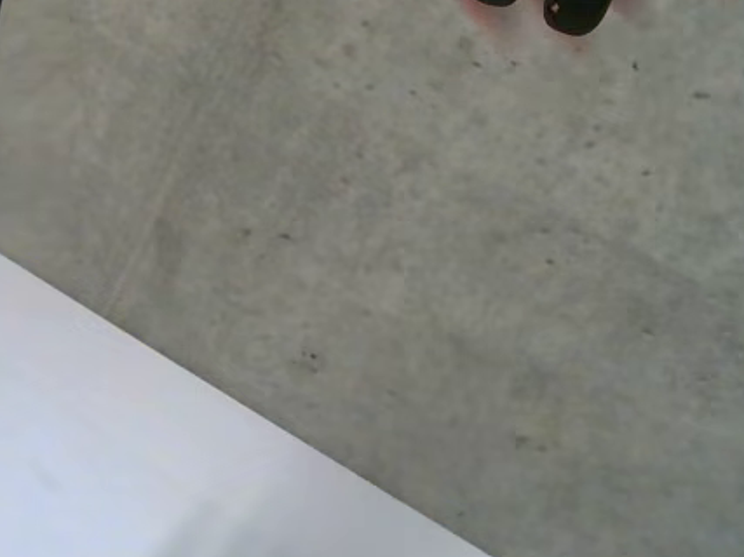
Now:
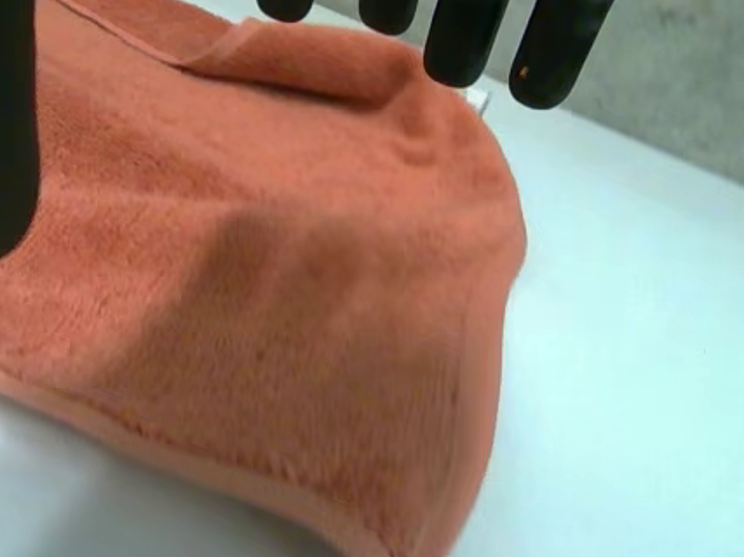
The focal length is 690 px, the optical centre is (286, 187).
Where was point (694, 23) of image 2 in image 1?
[544, 452]
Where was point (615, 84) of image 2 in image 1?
[475, 498]
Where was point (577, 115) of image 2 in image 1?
[439, 526]
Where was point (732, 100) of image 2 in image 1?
[582, 529]
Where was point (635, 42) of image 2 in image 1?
[492, 461]
